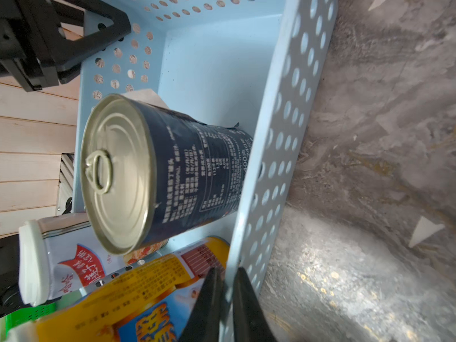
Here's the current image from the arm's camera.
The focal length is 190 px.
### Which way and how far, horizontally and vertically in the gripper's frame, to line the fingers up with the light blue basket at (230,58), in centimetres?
Move the gripper 0.1 centimetres right and 9.3 centimetres up.

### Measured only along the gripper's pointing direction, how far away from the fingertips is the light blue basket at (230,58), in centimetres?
13.1 centimetres or so.

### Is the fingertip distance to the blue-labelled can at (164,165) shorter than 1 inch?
nope

